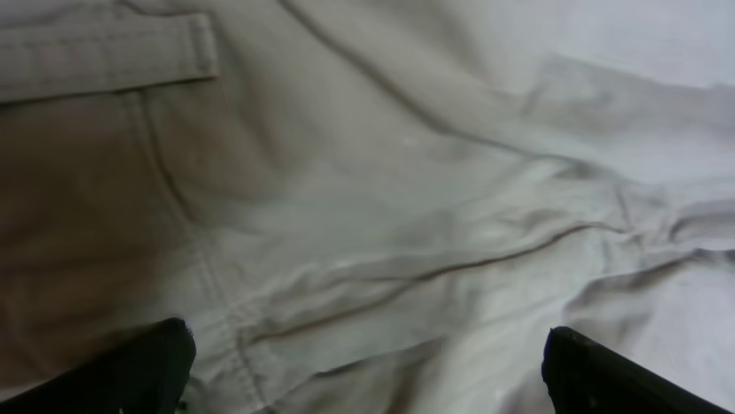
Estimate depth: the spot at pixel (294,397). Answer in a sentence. The spot at pixel (294,397) sits 120 millimetres from the camera.
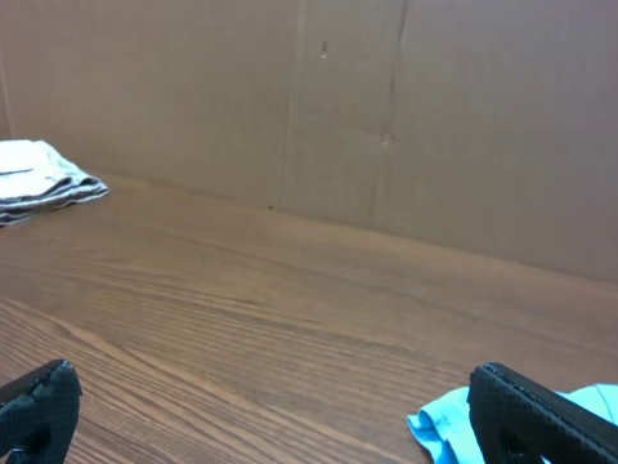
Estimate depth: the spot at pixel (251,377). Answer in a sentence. The spot at pixel (251,377) sits 350 millimetres from the camera.
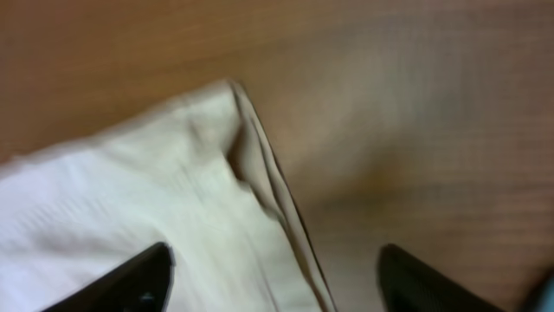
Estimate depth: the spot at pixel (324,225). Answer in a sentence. The spot at pixel (324,225) sits 185 millimetres from the camera.
